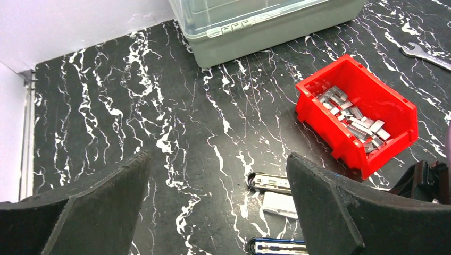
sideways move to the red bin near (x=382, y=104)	right: 27.8 cm
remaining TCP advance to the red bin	19.9 cm
